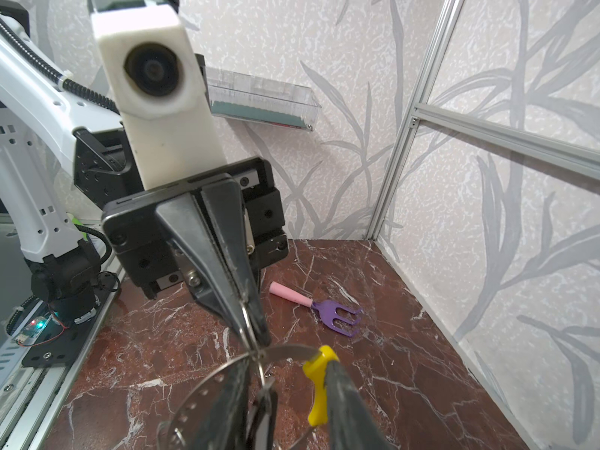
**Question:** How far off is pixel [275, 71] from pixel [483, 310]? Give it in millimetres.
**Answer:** The distance is about 690 millimetres.

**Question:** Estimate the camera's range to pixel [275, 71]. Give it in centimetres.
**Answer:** It's 62.7 centimetres away.

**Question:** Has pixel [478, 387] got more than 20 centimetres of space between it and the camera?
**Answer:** Yes.

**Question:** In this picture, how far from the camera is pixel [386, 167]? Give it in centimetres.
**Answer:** The depth is 81.7 centimetres.

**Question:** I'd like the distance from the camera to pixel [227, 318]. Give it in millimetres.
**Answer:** Roughly 110 millimetres.

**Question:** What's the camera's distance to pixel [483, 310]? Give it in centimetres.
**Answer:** 55.1 centimetres.

